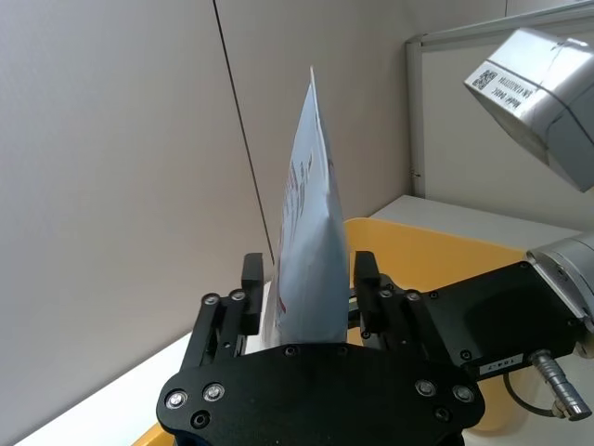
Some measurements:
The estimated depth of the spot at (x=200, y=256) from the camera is 59.0 cm.
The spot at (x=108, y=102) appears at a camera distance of 43.6 cm.
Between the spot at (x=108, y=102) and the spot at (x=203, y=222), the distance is 21.9 cm.
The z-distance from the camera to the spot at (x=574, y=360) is 46.6 cm.
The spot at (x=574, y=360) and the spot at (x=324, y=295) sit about 50.9 cm from each other.
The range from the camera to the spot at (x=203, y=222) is 58.0 cm.
